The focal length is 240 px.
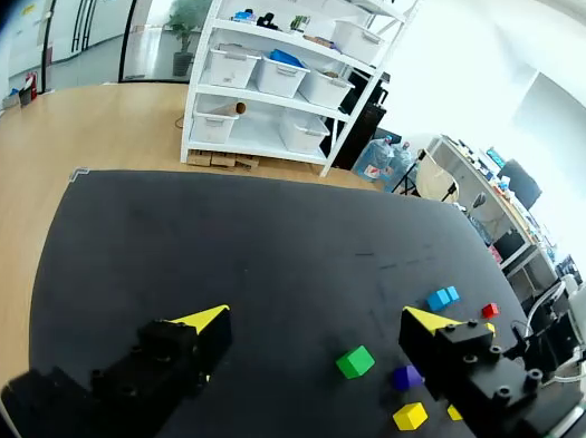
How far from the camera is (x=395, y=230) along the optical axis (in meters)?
0.50

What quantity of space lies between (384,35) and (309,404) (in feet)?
6.91

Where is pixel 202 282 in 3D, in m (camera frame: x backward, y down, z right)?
(-0.274, 0.079, -0.115)

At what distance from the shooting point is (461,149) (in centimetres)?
193.0

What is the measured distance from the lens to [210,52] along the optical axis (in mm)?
1044

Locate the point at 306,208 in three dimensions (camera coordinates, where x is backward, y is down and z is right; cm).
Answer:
(-43.5, -1.9, 2.5)

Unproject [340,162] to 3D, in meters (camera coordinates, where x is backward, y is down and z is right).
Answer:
(-2.000, -0.504, 0.416)

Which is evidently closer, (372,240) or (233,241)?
(233,241)

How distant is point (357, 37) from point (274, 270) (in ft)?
4.72

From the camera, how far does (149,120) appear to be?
163.6 cm

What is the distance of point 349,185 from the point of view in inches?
76.78

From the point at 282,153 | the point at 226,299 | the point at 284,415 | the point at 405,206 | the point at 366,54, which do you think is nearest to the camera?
the point at 284,415

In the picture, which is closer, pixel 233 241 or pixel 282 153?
pixel 233 241

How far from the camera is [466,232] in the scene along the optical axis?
65.8 centimetres

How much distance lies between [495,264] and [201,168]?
168.6 centimetres

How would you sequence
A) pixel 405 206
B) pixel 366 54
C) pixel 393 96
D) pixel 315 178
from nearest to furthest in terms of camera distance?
pixel 405 206, pixel 366 54, pixel 315 178, pixel 393 96

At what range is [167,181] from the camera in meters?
0.36

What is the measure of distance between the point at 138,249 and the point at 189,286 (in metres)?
0.09

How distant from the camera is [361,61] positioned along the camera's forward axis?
120.0 cm

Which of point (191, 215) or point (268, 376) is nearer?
point (268, 376)

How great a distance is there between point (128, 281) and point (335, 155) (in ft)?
5.81

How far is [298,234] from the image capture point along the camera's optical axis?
1.263 ft

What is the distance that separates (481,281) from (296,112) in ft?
5.32
